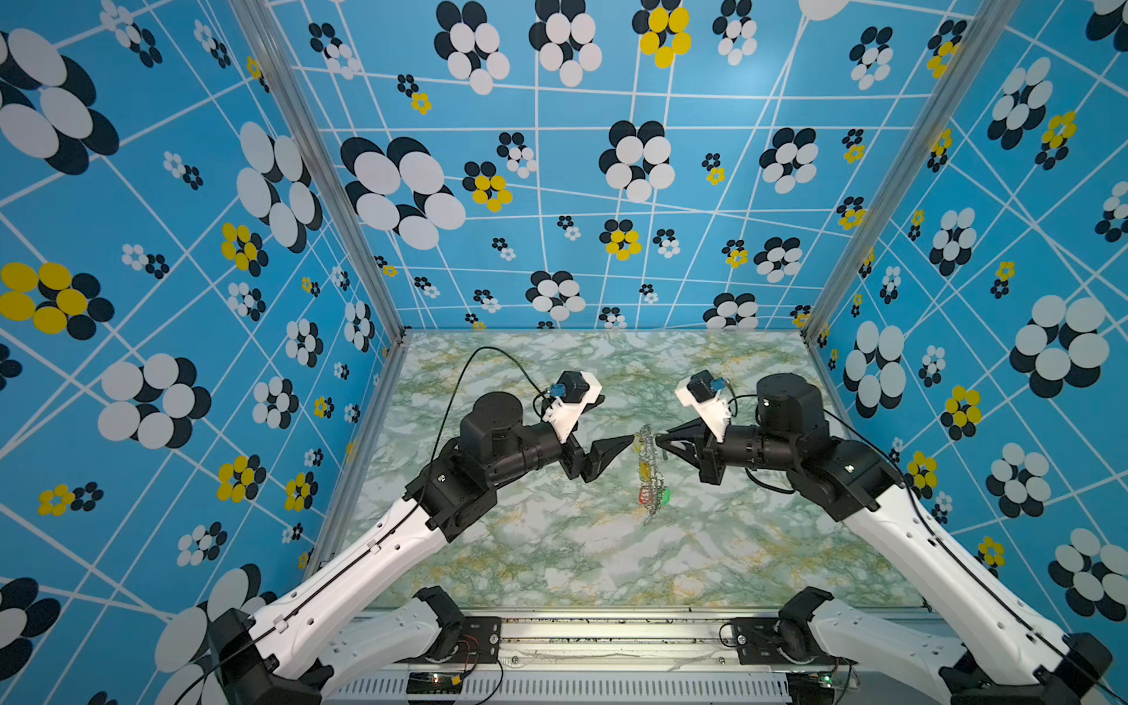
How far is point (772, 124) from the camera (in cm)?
84.6
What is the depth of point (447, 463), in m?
0.525
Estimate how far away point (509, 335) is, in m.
1.220
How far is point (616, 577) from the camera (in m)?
0.824
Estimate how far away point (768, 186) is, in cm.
93.5
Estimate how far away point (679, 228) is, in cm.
102.5
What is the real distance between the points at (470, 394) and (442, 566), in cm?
40.5
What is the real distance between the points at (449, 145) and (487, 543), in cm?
80.8
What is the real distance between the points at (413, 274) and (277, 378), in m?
0.436
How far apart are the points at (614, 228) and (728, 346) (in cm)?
45.6
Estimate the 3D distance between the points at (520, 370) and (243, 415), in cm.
52.9
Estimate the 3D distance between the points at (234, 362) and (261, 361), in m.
0.067
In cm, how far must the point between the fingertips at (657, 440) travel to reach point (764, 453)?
15.9
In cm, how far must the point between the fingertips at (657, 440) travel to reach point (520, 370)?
27.0
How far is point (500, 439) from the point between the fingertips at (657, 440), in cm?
27.5
